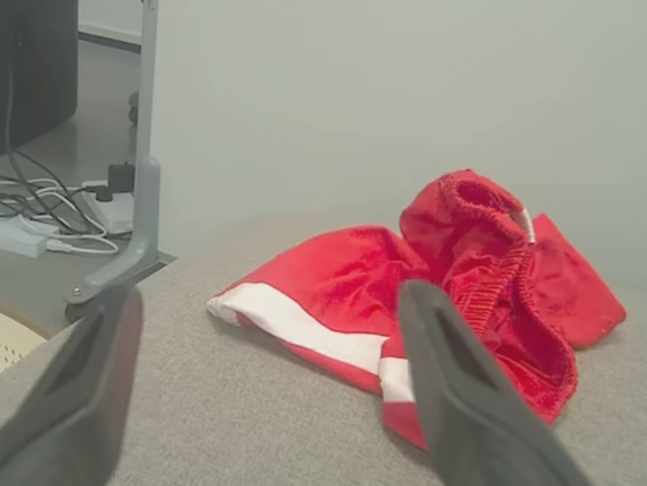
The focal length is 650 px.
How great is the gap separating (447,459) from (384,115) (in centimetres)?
82.1

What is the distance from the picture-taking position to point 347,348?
0.373 meters

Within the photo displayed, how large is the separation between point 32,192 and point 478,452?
1616 mm

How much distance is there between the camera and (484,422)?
7.8 centimetres

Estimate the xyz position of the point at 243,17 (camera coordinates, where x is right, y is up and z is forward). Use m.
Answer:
(-0.113, 0.323, 0.910)

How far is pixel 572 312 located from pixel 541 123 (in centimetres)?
43.9

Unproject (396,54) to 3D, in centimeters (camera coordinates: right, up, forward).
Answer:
(9.5, 24.6, 84.3)

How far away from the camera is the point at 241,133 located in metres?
0.978

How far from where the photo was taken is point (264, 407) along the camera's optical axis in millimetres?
332

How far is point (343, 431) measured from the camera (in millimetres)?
322

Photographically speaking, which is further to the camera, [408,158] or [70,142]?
[70,142]

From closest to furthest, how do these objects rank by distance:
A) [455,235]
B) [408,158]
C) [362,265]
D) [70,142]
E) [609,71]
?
[455,235] < [362,265] < [609,71] < [408,158] < [70,142]

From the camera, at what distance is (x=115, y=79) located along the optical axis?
241.0 cm

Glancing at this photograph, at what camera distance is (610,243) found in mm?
820

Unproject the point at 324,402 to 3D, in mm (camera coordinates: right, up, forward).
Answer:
(0, -82, 341)

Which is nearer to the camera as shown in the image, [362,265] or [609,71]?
[362,265]

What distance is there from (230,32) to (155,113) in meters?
0.197

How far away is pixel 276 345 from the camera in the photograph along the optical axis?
0.381 meters

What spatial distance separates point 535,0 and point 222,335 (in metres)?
0.588

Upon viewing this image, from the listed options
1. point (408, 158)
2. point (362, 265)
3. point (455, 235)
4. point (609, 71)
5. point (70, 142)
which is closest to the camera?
point (455, 235)

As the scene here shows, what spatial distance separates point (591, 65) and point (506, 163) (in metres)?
0.151

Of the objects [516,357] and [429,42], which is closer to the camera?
[516,357]

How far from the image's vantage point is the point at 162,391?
0.335 meters
